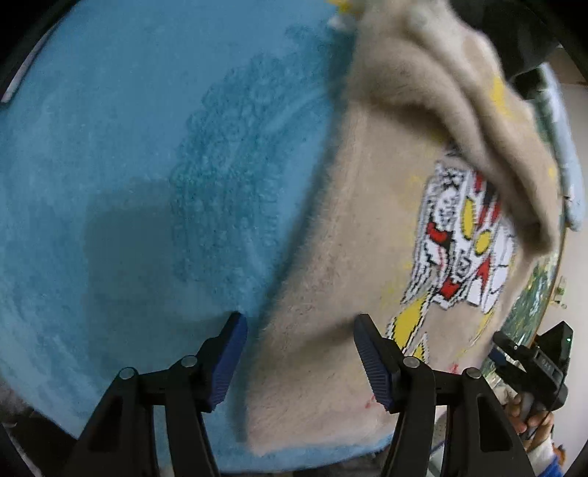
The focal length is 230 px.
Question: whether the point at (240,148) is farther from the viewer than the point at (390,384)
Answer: yes

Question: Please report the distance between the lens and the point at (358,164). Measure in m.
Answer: about 0.104 m

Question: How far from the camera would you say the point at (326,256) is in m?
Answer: about 0.109 m

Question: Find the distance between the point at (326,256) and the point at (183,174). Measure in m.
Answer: about 0.079 m

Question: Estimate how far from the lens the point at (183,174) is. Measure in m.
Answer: about 0.089 m

